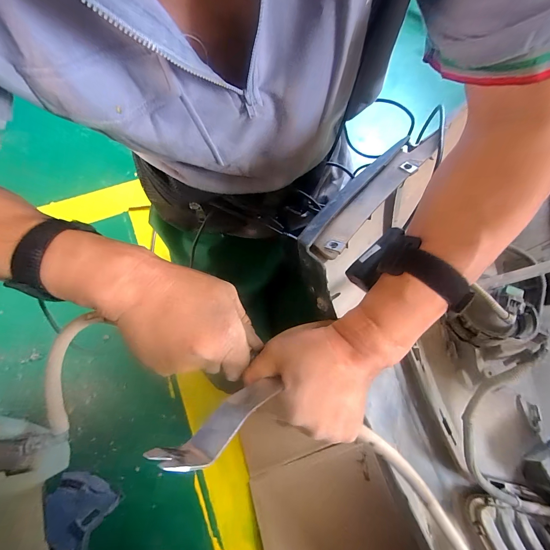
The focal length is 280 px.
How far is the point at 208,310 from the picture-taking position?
0.225 meters

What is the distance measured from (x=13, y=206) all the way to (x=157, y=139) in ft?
0.420

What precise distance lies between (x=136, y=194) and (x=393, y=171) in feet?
2.887

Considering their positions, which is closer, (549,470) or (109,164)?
(549,470)

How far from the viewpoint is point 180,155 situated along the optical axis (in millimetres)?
276

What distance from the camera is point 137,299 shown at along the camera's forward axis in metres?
0.215

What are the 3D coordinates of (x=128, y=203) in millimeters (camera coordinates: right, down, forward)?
(-487, -236, 919)

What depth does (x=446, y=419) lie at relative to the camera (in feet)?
1.573

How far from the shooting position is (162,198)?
37.1 centimetres

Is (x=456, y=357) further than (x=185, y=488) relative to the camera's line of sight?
No

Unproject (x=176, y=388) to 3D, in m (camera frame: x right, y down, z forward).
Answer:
(-0.224, 0.260, 0.634)

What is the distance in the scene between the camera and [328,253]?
265mm

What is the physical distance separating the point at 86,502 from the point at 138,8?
2.087 feet

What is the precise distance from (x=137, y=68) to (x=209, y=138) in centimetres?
7.4

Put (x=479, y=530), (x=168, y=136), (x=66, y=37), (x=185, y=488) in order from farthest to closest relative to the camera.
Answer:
(x=185, y=488) → (x=479, y=530) → (x=168, y=136) → (x=66, y=37)

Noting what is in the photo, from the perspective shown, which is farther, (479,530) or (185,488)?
(185,488)

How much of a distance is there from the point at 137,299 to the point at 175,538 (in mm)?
561

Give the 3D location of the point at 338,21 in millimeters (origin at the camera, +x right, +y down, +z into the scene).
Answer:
(43, -172, 188)

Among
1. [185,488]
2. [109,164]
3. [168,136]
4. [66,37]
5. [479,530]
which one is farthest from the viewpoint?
[109,164]

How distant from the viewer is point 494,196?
20.2cm

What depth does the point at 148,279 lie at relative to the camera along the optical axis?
0.724ft

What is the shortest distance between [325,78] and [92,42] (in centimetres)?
16.9

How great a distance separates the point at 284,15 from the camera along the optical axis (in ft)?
0.629
